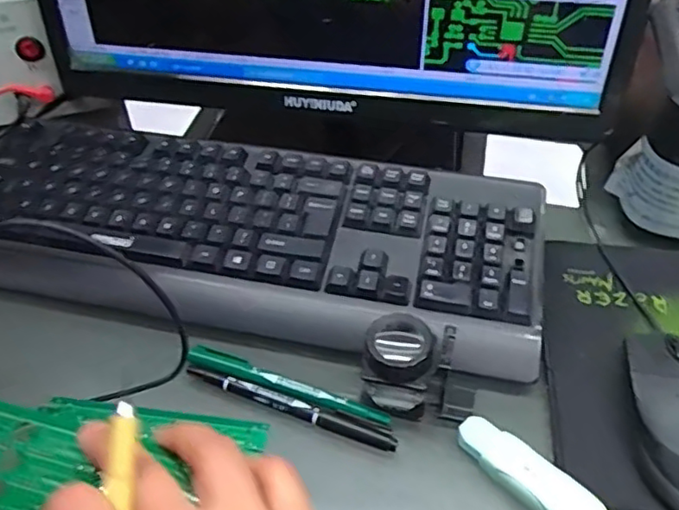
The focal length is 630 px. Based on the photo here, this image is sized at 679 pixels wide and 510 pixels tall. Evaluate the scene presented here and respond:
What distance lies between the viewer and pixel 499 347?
40.3 cm

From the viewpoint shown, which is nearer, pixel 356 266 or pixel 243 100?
pixel 356 266

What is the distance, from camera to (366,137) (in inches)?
21.11

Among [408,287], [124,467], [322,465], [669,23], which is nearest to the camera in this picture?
[124,467]

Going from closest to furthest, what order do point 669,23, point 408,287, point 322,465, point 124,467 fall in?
point 124,467 → point 322,465 → point 408,287 → point 669,23

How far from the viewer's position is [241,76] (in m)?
0.493

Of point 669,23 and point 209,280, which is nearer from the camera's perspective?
point 209,280

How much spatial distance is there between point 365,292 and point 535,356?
116mm

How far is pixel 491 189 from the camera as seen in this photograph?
478 mm

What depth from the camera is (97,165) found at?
1.638 ft

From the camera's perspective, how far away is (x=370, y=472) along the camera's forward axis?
371 mm

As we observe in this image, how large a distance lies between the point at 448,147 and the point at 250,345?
0.258 meters

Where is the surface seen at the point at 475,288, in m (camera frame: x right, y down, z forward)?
(0.090, 0.022, 0.420)

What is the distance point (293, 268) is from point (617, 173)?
10.43 inches

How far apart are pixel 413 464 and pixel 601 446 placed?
112 mm

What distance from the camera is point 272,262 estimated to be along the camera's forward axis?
0.439 m

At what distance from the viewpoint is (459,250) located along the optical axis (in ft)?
1.441

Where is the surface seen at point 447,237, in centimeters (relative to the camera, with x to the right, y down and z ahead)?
(7.6, -1.3, 44.8)

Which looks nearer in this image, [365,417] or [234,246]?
[365,417]

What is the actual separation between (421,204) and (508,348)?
0.126 m

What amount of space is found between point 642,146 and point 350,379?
27.3 cm

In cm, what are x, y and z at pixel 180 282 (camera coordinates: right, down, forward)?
(-11.0, 1.9, 43.7)

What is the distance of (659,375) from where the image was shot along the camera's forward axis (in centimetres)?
37.0
